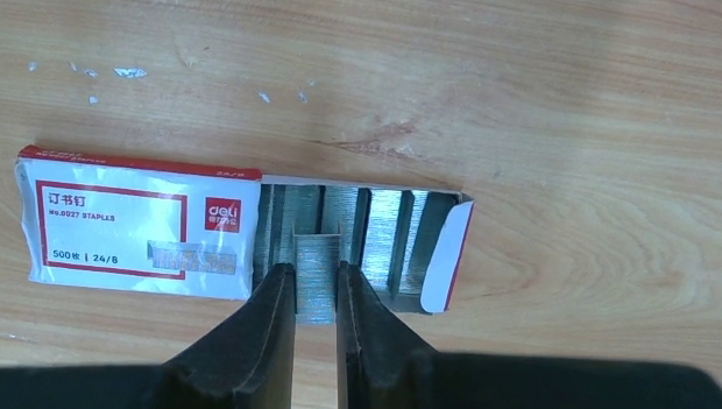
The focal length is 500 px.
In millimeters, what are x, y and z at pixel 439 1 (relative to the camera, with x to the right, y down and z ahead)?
(21, -55, 139)

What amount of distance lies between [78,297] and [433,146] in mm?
124

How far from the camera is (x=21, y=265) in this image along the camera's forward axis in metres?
0.149

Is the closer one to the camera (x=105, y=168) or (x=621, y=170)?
(x=105, y=168)

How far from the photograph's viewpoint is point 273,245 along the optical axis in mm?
150

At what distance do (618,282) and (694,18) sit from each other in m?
0.083

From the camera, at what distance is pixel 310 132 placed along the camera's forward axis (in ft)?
0.480

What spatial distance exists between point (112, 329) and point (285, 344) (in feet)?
0.283

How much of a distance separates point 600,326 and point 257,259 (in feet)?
0.398

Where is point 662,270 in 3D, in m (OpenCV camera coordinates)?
(0.100, 0.022, 0.176)

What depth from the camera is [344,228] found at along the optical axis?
15.2cm

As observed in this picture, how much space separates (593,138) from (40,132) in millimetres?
164

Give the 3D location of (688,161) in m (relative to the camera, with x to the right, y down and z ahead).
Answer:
(0.100, -0.013, 0.163)

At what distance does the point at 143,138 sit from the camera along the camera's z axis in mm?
141

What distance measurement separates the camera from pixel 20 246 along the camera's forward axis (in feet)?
0.483

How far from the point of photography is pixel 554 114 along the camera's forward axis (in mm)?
153

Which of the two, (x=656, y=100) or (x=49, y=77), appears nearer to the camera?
(x=49, y=77)

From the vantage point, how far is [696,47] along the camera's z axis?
152 mm

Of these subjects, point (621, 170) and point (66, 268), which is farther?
point (621, 170)

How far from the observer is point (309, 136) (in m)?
0.147

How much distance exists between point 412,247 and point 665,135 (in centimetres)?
8.3
